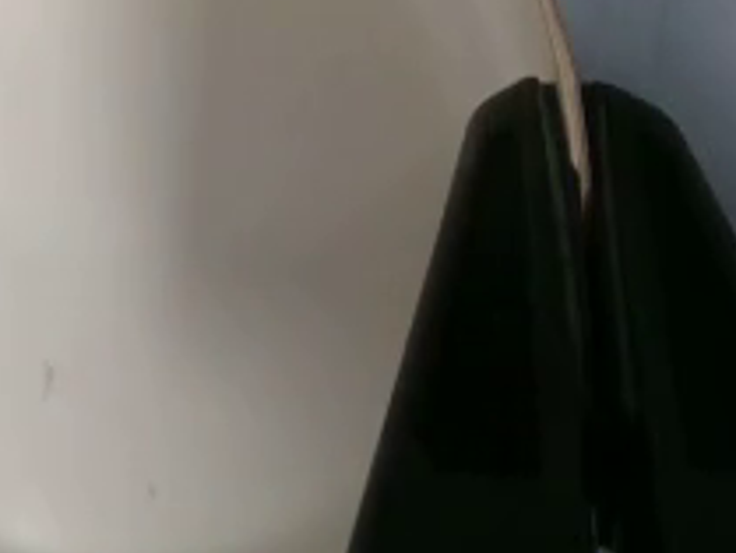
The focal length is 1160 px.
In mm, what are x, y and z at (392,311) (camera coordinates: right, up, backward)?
(4, -5, -162)

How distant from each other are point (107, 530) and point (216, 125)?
2.44 inches

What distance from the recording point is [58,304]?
0.590ft

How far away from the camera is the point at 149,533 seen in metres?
0.179

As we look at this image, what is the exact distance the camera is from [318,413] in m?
0.168

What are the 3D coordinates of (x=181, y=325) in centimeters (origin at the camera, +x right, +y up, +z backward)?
(-2.7, -0.7, -17.5)

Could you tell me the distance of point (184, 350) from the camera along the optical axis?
0.576ft

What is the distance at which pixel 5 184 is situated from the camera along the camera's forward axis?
0.590ft

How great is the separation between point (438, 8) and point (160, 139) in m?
0.047

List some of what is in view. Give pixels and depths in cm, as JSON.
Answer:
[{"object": "plate", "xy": [33, 191], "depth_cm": 17.9}]

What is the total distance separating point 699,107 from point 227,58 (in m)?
0.635

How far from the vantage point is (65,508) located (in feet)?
0.594

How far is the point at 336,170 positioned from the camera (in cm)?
16.4

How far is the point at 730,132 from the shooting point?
74.0 centimetres
